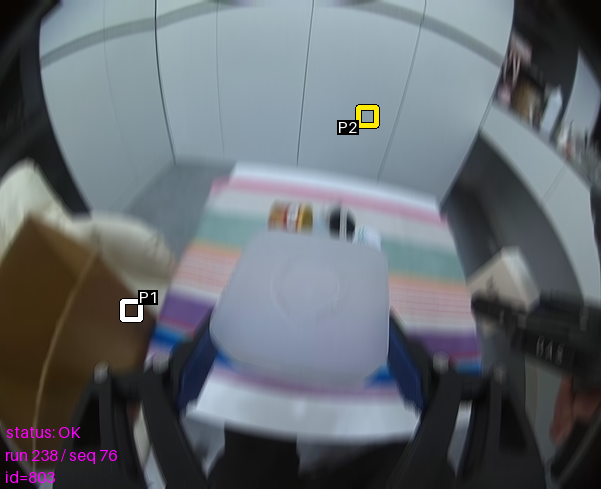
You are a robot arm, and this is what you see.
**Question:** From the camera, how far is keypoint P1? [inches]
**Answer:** 9.3 inches

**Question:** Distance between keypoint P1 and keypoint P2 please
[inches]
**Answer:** 45.2 inches

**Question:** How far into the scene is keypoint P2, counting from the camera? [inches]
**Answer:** 36.6 inches

